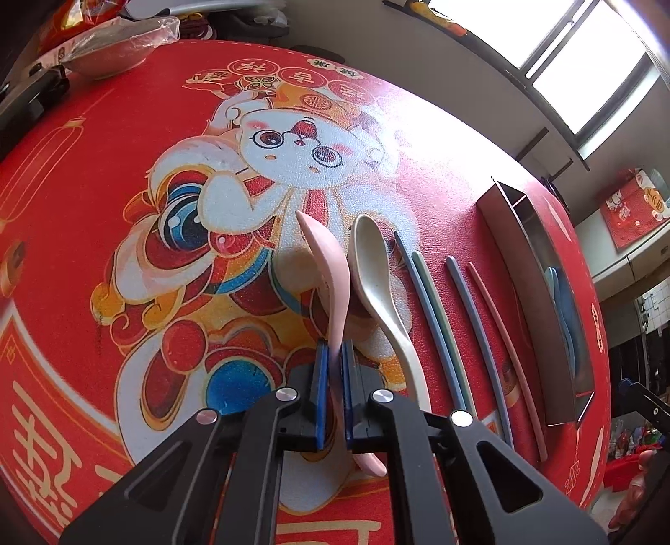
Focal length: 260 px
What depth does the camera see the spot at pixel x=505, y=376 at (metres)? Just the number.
0.17
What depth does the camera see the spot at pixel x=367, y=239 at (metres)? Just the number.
0.15
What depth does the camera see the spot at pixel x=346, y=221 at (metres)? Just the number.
0.18
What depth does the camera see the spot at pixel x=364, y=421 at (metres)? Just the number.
0.07
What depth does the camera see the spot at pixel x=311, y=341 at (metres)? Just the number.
0.13
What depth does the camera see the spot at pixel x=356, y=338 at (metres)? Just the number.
0.14
